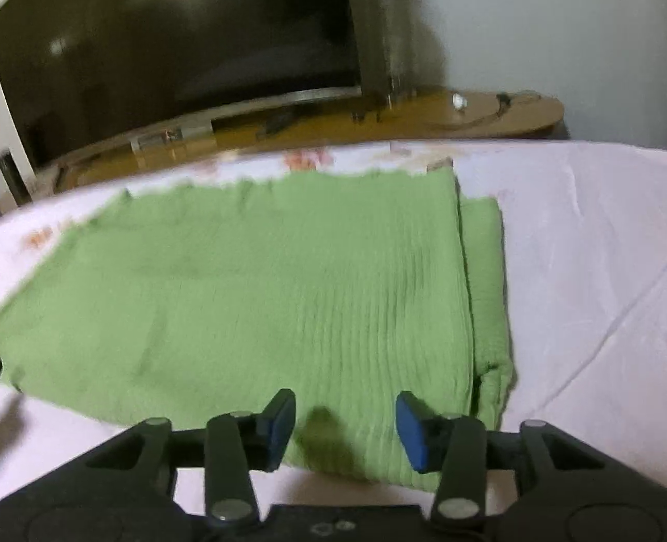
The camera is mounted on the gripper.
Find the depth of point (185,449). It's about 3.4 in away.
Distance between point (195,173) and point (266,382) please About 14.3 in.
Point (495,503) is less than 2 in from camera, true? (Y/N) N
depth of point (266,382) It's about 7.2 in away.
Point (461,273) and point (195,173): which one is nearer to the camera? Point (461,273).
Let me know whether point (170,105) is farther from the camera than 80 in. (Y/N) N
